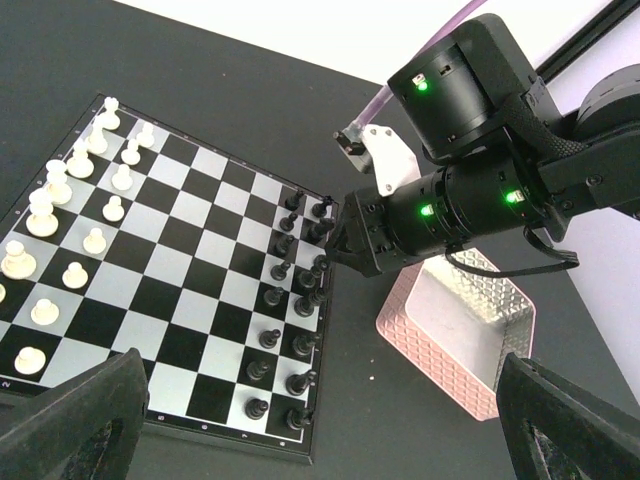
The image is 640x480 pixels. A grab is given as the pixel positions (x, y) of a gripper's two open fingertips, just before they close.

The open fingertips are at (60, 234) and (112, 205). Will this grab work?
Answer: No

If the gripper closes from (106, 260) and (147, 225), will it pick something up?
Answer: No

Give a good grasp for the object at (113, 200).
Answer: [[96, 203], [129, 215]]

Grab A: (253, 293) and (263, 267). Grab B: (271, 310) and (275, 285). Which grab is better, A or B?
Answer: B

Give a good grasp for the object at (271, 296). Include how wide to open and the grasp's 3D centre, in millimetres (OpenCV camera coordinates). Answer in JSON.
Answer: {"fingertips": [[269, 312], [276, 283]], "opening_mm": 30, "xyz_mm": [-44, 50, 359]}

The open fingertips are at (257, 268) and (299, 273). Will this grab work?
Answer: Yes

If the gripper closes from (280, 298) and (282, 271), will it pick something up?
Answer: No

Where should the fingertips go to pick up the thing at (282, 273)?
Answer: [[270, 258], [288, 286]]

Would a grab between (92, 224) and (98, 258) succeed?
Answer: Yes

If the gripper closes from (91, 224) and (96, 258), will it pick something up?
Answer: Yes

